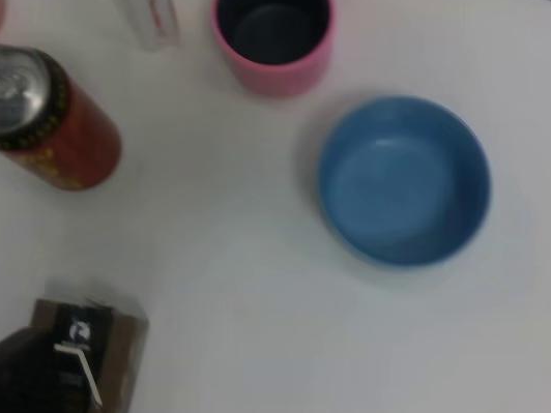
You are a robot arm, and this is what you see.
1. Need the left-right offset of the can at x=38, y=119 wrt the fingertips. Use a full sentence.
The TCP must translate sideways to align with the can at x=38, y=119, by 159 mm left.
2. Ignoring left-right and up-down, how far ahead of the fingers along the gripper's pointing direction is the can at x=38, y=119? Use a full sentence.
Ignoring sideways offset, the can at x=38, y=119 is ahead of the fingertips along the gripper's pointing direction by 259 mm.
